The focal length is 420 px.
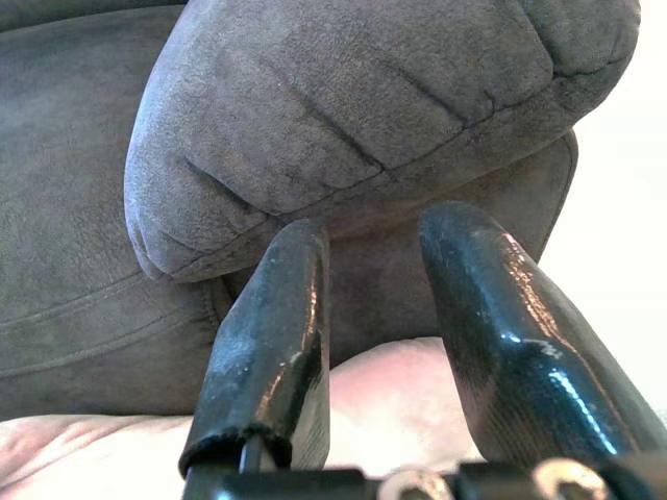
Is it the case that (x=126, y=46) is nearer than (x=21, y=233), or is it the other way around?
(x=21, y=233)

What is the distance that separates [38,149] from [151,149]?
0.203 metres

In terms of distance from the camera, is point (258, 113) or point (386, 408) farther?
point (386, 408)

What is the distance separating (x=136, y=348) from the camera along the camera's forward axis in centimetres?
29.4

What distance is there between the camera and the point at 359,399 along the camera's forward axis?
0.322 meters

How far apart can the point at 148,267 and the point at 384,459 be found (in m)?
0.216

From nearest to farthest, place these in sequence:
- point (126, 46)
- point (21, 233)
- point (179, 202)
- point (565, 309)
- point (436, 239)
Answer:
point (565, 309)
point (436, 239)
point (179, 202)
point (21, 233)
point (126, 46)

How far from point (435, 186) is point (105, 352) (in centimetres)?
25.7

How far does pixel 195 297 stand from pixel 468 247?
0.242 meters

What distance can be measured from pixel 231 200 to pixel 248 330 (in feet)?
0.425

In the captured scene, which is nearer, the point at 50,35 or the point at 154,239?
the point at 154,239

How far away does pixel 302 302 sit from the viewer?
63 millimetres

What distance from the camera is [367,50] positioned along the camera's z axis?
152 mm

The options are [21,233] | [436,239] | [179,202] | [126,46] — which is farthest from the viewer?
[126,46]

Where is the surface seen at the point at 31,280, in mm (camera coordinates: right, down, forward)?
(-209, 26, 288)

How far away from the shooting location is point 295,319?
0.200ft

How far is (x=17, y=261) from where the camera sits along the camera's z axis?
11.45 inches

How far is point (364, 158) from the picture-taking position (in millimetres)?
165

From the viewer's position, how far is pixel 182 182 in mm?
187

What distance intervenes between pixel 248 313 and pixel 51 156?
1.122 feet

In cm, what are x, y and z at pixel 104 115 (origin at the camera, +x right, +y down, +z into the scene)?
(-19.3, -10.9, 35.3)

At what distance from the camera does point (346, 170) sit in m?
0.168

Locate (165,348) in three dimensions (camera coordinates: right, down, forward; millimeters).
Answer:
(-119, 75, 295)
